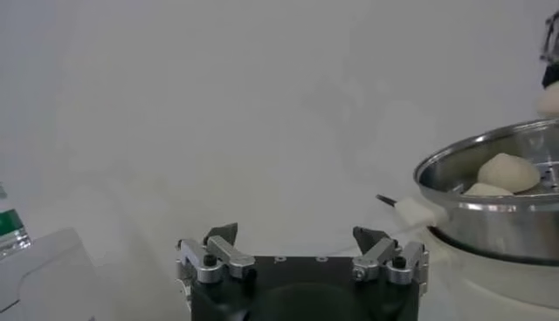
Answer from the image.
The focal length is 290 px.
Relative to the camera, pixel x=246, y=82 sits at a depth of 0.649 metres.
From the viewpoint of this photo, pixel x=500, y=282 is 0.332 metres away.
The depth at pixel x=46, y=219 is 0.721 metres.
Pixel x=310, y=78 has a depth from the camera of 0.643 metres.
Pixel x=199, y=152 and pixel x=500, y=282 are 0.594 metres apart.
From the lens, pixel x=199, y=152 is about 0.685 metres away.
